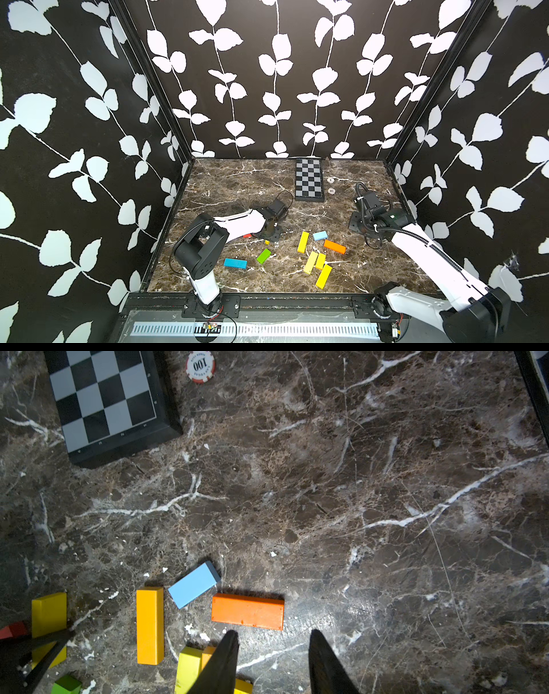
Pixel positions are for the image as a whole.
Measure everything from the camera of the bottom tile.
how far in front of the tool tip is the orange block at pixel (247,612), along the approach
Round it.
Roughly 10 centimeters ahead of the tips.

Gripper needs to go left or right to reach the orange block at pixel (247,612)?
Left for the orange block at pixel (247,612).

